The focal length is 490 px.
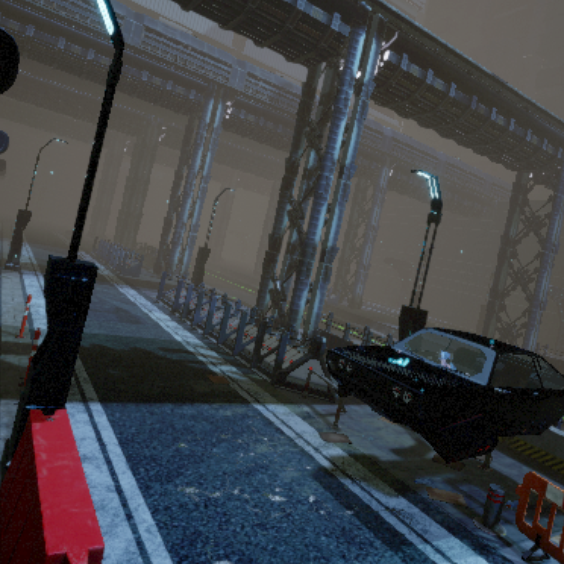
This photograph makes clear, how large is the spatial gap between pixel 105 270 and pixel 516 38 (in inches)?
2405

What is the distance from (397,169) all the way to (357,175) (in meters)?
3.24

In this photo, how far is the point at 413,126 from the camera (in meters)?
71.8

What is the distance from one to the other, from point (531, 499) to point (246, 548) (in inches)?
204

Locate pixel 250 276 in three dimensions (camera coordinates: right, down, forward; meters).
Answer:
(-2.70, -0.66, 49.87)

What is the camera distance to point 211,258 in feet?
214

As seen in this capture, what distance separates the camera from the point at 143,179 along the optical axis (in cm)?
4512

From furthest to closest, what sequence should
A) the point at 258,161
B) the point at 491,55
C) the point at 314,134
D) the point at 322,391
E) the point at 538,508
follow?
the point at 491,55, the point at 258,161, the point at 314,134, the point at 322,391, the point at 538,508

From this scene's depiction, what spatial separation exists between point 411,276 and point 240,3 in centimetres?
3858

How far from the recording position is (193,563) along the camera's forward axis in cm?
500

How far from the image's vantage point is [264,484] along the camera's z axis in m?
6.81

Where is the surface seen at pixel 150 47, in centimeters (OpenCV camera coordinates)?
(-686, -1278, 2708)

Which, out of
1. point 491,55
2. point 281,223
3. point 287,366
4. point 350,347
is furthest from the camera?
point 491,55

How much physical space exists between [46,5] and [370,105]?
47728 mm

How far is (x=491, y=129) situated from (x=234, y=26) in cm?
1169

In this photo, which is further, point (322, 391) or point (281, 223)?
point (281, 223)

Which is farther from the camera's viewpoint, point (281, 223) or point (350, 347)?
point (281, 223)

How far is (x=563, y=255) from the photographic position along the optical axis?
116ft

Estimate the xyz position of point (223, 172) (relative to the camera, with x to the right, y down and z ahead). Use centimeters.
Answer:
(-677, -1391, 6182)

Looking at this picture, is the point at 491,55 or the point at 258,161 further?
the point at 491,55

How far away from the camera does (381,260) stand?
54.2m

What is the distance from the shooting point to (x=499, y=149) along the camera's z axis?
21.7 m

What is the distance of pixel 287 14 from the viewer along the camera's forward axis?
15198mm
